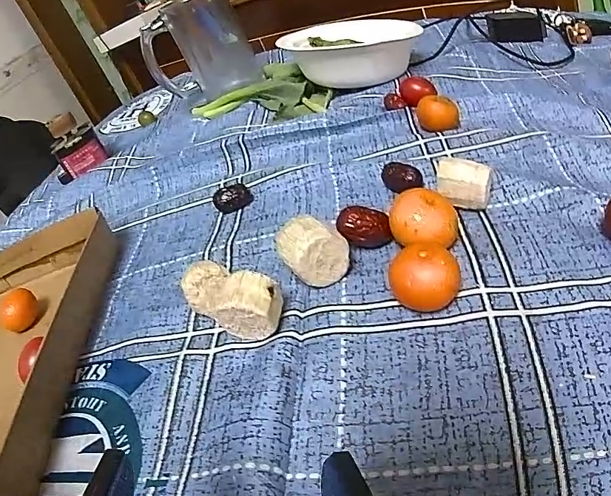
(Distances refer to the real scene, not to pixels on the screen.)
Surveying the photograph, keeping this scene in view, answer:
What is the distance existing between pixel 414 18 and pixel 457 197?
32.06 inches

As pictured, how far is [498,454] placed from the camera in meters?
0.14

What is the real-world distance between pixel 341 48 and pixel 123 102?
1.41 m

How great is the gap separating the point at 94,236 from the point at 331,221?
0.17 metres

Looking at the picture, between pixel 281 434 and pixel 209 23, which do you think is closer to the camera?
pixel 281 434

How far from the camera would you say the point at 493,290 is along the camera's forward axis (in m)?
0.20

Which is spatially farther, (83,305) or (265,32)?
(265,32)

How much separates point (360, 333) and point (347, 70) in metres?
0.30

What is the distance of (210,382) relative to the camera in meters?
0.21

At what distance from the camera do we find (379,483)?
0.480 feet

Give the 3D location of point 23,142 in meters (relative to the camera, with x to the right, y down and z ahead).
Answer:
(-0.847, -0.374, 1.197)

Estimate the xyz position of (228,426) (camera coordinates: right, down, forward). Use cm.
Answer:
(-3.2, 7.6, 18.0)

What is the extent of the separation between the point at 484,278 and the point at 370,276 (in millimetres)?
59

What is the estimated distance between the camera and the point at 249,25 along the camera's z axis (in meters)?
1.02

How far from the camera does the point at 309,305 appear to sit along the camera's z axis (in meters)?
0.23

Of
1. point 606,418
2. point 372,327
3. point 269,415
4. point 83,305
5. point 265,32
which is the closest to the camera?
point 606,418

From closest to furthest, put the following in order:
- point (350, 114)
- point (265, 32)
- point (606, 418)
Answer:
point (606, 418)
point (350, 114)
point (265, 32)

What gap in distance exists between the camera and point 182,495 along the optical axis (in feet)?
0.52

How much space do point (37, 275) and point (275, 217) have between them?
220 mm

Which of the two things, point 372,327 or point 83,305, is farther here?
point 83,305

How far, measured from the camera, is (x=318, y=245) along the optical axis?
0.22m

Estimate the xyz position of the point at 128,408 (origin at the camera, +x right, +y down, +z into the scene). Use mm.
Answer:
(-88, 79, 205)

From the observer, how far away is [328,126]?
0.37 metres
